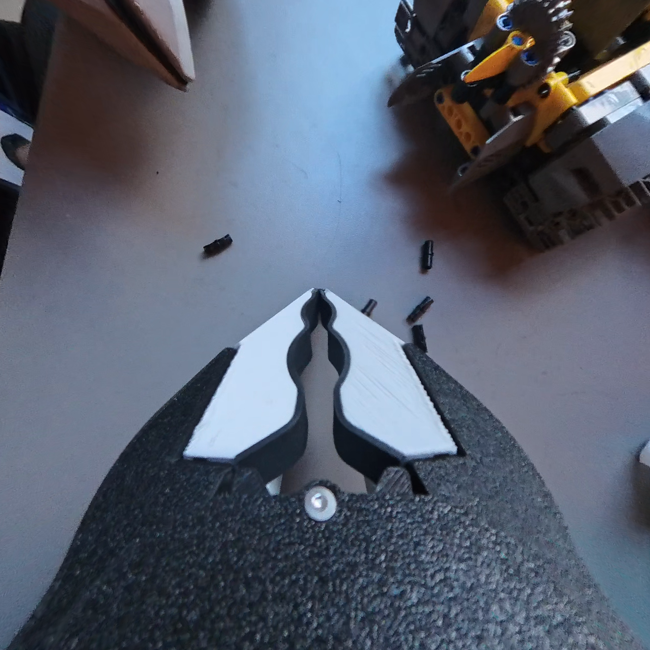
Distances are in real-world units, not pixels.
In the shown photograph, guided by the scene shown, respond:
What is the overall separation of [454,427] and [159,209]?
0.182 m

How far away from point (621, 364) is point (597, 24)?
0.164 meters

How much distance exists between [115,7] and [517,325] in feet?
0.717

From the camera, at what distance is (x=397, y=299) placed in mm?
163

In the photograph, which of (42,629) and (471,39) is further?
(471,39)

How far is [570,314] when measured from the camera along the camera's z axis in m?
0.166

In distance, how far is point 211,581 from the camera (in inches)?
1.68

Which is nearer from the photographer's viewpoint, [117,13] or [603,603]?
[603,603]

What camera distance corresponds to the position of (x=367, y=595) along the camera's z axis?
4.2 centimetres

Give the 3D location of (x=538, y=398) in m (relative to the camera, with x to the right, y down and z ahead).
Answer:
(0.119, 0.041, 0.160)

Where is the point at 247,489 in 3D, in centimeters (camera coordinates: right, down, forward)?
(-1.5, 3.3, 5.7)

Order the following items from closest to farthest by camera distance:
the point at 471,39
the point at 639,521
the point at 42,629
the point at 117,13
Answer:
the point at 42,629 < the point at 117,13 < the point at 471,39 < the point at 639,521

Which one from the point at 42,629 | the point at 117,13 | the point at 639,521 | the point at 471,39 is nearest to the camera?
the point at 42,629

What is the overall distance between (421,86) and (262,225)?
0.104 metres

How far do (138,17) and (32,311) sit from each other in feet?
0.490

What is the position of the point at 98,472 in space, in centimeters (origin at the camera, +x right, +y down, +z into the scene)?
(-11.7, 7.7, 14.7)

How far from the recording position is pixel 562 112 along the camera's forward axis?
0.375 ft

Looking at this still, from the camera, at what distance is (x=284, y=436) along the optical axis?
6.8cm

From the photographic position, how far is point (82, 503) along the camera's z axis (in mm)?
145

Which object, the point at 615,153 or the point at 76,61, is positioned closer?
the point at 615,153

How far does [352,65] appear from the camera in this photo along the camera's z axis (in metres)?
0.176

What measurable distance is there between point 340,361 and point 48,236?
0.181m

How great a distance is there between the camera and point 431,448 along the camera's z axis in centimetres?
6.6
